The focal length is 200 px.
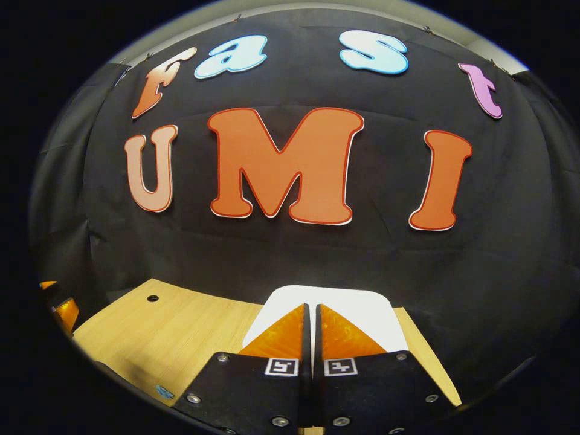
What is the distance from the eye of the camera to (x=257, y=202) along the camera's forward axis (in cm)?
42.9

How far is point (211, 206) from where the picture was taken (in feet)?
1.50

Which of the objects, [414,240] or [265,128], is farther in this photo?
[414,240]

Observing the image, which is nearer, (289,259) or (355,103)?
(355,103)

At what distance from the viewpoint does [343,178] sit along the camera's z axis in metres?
0.38

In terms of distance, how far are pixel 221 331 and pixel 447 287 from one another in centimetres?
71.4

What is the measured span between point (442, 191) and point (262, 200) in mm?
421

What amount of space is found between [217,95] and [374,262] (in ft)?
2.03

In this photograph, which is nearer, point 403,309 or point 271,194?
point 271,194

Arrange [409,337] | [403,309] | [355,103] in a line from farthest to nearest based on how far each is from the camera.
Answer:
[403,309] → [409,337] → [355,103]

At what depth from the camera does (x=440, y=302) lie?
44.3cm

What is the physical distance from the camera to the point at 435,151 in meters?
0.32

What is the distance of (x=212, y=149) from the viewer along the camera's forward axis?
1.312 feet

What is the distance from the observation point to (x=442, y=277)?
43.1 centimetres

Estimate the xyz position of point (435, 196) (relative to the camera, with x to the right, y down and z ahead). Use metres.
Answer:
(0.334, -0.060, 0.354)

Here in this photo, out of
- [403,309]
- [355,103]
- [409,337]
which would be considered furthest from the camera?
[403,309]

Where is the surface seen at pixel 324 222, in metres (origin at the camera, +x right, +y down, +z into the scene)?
(0.075, 0.011, 0.421)

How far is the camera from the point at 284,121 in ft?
1.17

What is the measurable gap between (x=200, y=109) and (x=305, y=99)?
0.26 meters

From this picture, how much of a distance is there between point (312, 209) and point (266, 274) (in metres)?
0.25

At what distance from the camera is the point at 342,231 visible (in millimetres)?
427

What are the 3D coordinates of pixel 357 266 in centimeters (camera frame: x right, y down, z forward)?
(17.1, 14.1, 45.9)

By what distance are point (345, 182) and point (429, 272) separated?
392 millimetres
